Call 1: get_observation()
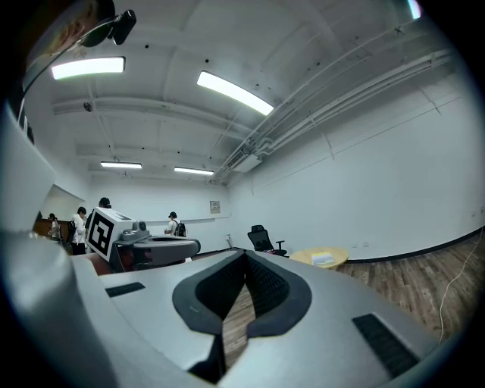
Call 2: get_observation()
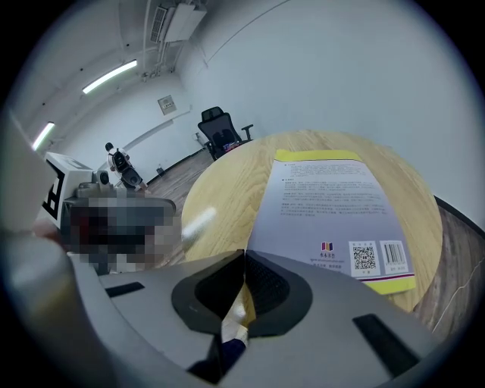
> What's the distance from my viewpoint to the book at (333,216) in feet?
0.4 feet
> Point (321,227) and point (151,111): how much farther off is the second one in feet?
7.5 feet
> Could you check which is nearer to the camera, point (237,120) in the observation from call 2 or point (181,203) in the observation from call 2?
point (181,203) in the observation from call 2
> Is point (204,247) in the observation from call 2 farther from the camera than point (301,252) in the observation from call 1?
no
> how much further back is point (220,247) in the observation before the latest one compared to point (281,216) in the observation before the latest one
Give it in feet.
5.5 feet
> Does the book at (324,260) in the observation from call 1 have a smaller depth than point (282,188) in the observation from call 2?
no
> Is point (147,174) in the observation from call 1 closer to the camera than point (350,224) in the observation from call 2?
no
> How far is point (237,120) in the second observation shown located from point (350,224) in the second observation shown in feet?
8.6 feet
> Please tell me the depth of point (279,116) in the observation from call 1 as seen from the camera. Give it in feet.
7.5 feet
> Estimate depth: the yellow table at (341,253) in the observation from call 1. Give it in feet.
2.7 feet
